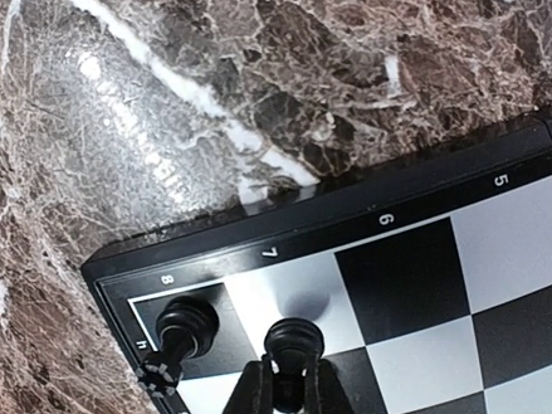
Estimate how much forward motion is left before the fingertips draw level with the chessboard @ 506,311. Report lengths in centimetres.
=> 1.7 centimetres
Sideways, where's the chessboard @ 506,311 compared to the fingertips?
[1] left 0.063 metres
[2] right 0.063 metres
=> [2] right 0.063 metres
